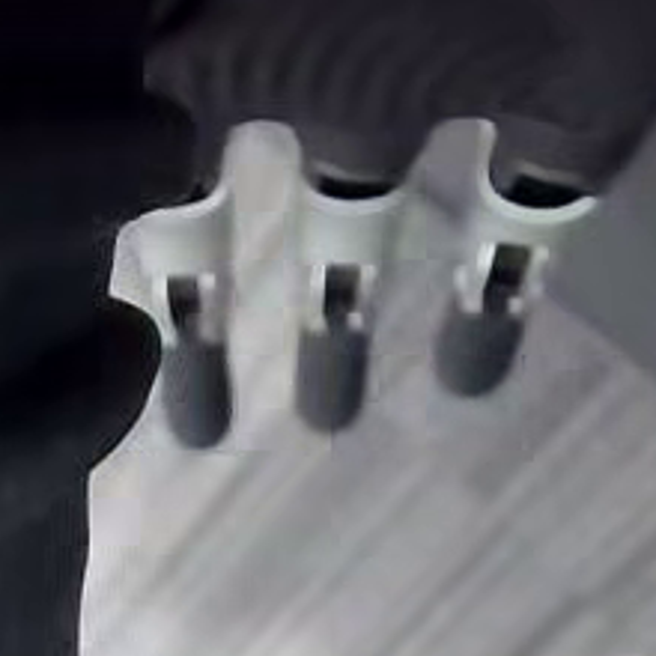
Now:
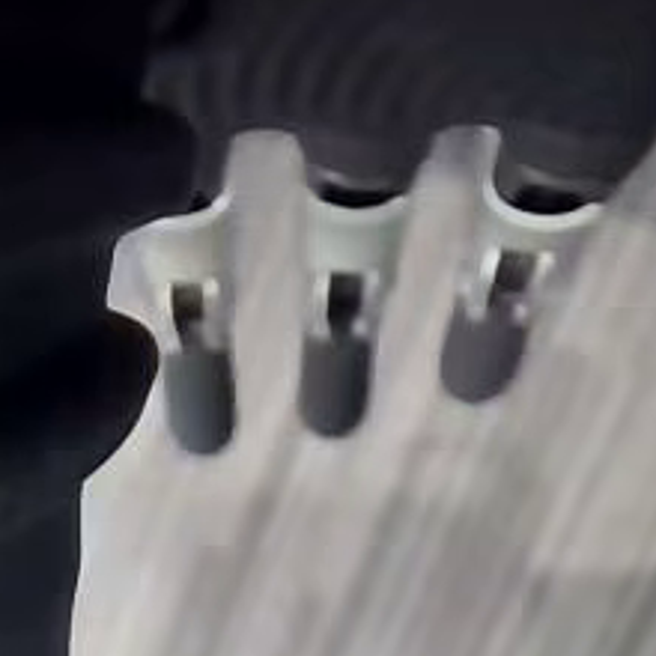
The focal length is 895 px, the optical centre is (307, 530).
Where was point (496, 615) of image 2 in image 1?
[225, 607]
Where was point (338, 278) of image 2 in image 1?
on the gripper
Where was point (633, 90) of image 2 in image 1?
on the gripper
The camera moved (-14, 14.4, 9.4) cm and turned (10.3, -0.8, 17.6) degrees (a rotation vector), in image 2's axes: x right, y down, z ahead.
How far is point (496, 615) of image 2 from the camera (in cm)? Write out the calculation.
Same point in image 1: (225, 607)
Lens distortion: small
With the camera's turn undone = (225, 607) rotated by (-10.3, 0.8, -17.6) degrees = (288, 791)
Parallax in x = 288 − 496 = -208 px
Pixels from centre = 288 − 307 = -19 px
Depth = (focal length × move right − pixels from centre × move ahead) ÷ parallax = (895 × (-14) − (-19) × 9.4) ÷ (-208) = (-12530 − (-178.6)) ÷ (-208) = -12351.4 ÷ (-208) = 59.4 cm
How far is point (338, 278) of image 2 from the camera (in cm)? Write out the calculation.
Same point in image 1: it moves with the camera, so can't triangulate
Depth ≈ 14.3 cm
